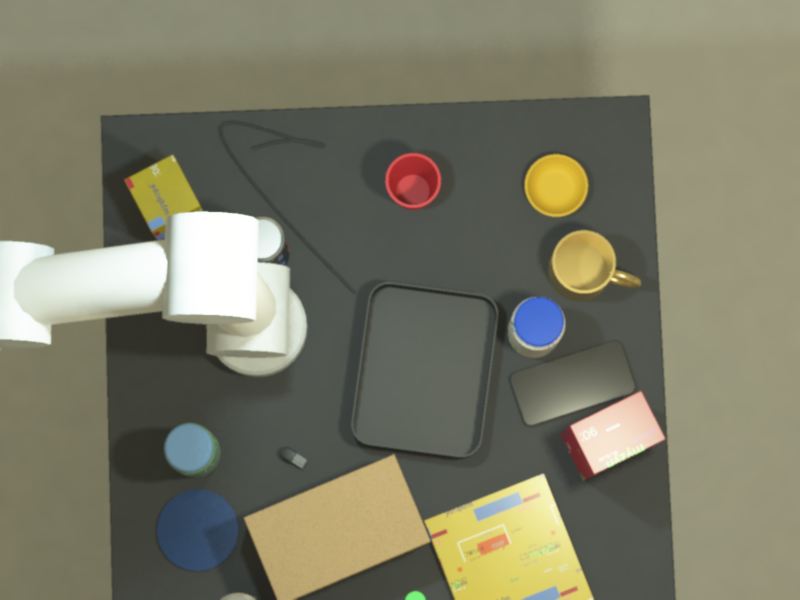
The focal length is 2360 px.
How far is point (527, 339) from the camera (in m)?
2.749
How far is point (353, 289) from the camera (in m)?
2.875
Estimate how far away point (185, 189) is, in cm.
275.4
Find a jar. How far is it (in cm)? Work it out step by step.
Pixel: (192, 450)
Endpoints: (172, 430), (211, 470)
Span in the image = sqrt((211 - 172)^2 + (470 - 430)^2) = 56 px
Actual span: about 6.9 cm
Depth = focal length * actual span / span in the image = 2360 * 6.9 / 56 = 290.8 cm
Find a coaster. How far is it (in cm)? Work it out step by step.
Pixel: (197, 530)
Endpoints: (157, 530), (237, 530)
Span in the image = 237 - 157 = 80 px
Actual span: about 9.6 cm
Depth = focal length * actual span / span in the image = 2360 * 9.6 / 80 = 283.2 cm
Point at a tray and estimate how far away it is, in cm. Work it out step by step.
Pixel: (424, 370)
Endpoints: (413, 452), (435, 288)
Span in the image = sqrt((435 - 413)^2 + (452 - 288)^2) = 165 px
Actual span: about 20.2 cm
Depth = focal length * actual span / span in the image = 2360 * 20.2 / 165 = 288.9 cm
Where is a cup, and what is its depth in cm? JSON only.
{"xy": [413, 181], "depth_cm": 289.0}
